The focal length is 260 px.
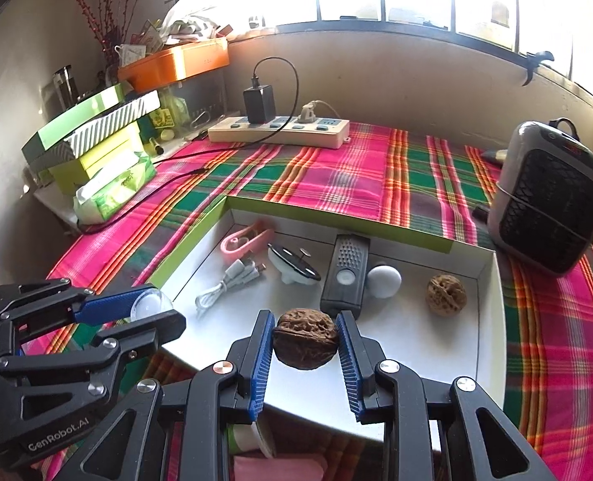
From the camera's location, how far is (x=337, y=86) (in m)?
0.47

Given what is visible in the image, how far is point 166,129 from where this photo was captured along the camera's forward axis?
0.52 m

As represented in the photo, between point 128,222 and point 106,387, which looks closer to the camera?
point 106,387

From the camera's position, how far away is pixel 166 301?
129 millimetres

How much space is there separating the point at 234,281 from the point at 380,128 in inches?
15.18

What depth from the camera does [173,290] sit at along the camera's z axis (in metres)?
0.19

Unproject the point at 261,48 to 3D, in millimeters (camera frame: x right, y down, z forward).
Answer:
(-83, -448, 473)

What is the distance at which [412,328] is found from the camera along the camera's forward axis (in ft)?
0.51

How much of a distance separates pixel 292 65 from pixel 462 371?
1.973 ft

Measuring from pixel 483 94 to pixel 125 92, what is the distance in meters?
0.75

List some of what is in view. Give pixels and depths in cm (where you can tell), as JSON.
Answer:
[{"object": "power strip", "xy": [279, 130], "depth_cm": 37.9}, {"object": "small heater", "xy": [552, 216]}, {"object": "brown walnut", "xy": [305, 338], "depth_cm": 10.0}, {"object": "tissue pack", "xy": [112, 190], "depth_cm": 29.4}]

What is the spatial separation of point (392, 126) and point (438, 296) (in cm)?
44.3

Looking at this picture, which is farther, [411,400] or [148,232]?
[148,232]

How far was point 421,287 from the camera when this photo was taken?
179 mm

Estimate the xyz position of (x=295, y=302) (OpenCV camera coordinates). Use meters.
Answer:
(-0.001, 0.045, 0.182)

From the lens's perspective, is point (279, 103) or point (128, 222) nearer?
point (128, 222)

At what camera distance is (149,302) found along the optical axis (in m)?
0.13

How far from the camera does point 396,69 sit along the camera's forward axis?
0.40 m
